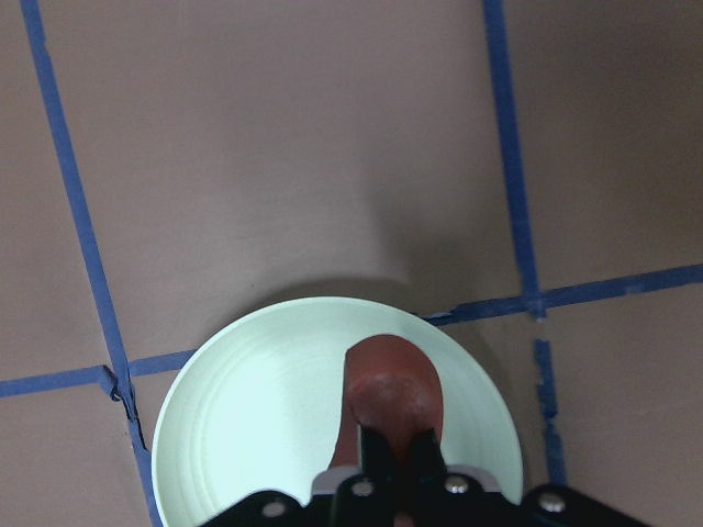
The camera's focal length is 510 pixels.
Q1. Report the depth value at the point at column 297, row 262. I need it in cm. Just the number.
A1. 28.4

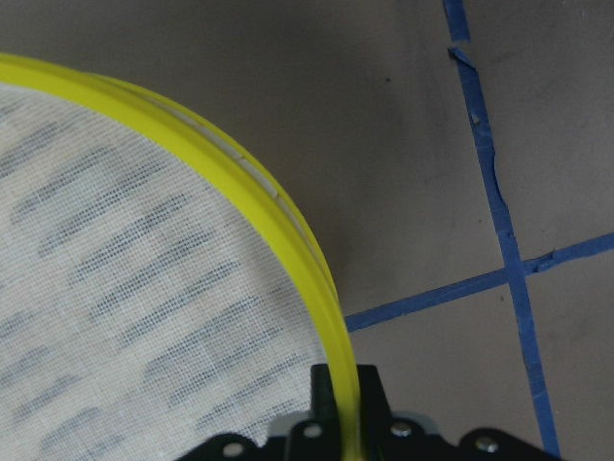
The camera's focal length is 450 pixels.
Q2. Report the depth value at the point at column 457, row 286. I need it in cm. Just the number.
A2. 26.6

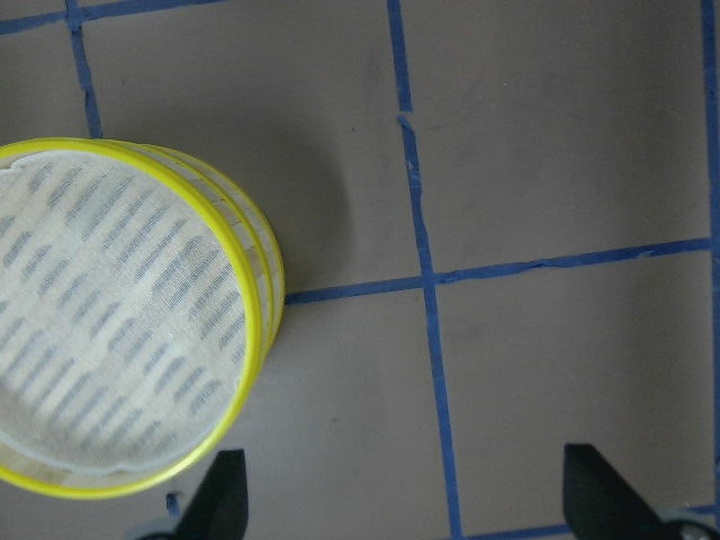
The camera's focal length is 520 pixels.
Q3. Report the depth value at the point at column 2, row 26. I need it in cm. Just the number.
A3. 39.6

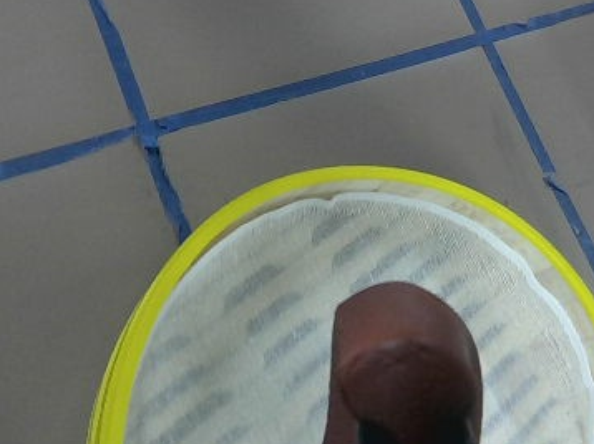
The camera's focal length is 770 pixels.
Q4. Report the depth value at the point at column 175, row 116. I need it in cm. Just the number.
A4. 44.1

